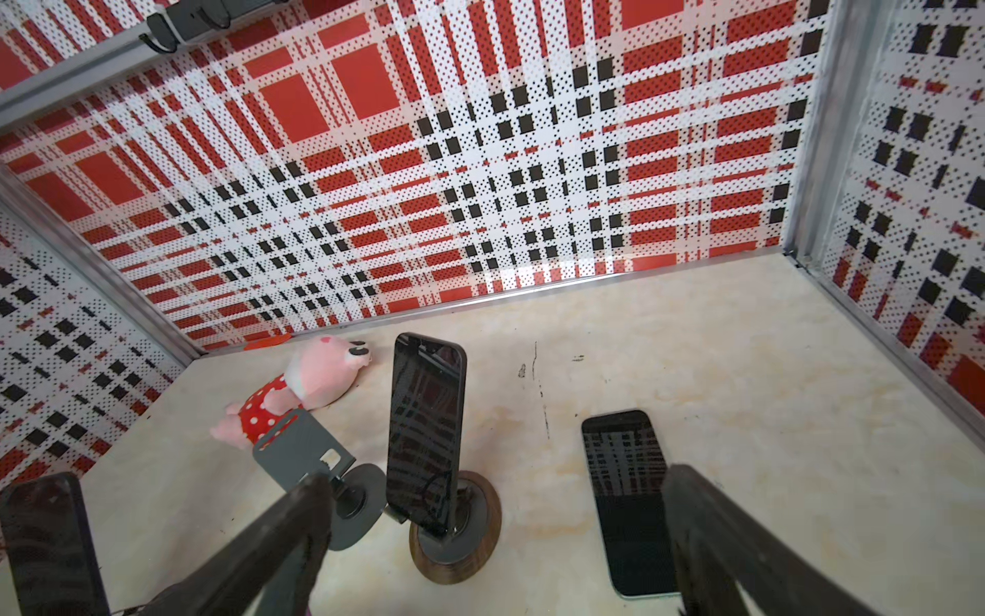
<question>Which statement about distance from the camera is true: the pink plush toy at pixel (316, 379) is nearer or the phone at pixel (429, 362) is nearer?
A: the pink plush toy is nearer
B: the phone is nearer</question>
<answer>B</answer>
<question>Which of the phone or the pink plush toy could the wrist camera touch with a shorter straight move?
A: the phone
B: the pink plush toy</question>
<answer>A</answer>
